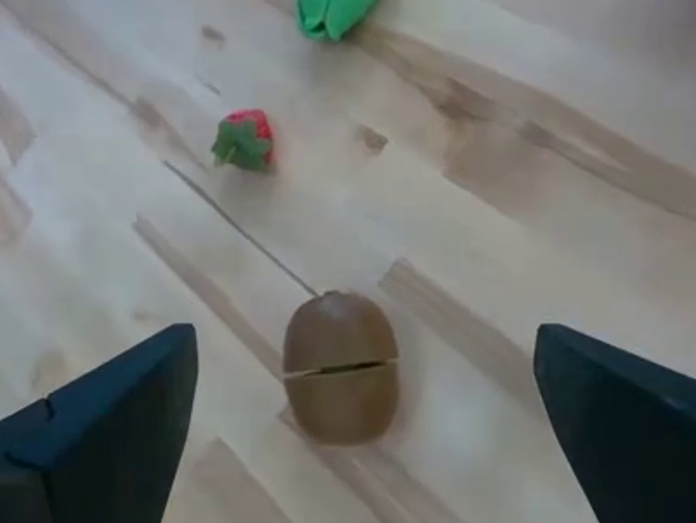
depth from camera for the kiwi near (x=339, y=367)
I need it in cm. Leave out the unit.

23.0

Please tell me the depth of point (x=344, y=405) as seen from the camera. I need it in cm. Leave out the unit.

22.9

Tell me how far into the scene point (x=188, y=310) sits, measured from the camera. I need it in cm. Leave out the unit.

31.8

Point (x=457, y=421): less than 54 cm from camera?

Yes

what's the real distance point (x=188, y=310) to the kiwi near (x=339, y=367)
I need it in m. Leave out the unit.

0.125

